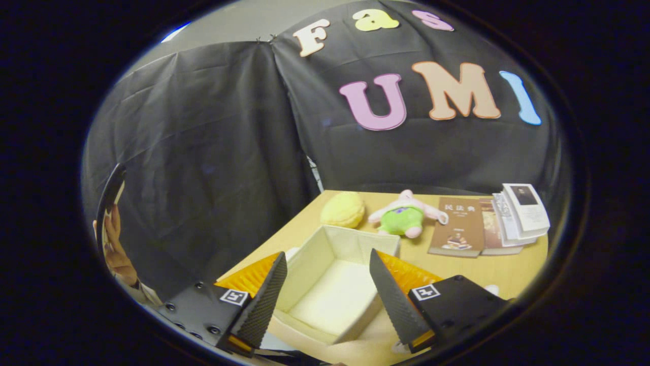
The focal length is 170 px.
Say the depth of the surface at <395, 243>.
28.4 cm

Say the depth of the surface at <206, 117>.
53.4 cm

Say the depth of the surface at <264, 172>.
79.7 cm

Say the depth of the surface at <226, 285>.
7.3 cm

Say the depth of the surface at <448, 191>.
68.7 cm

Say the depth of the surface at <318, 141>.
94.7 cm

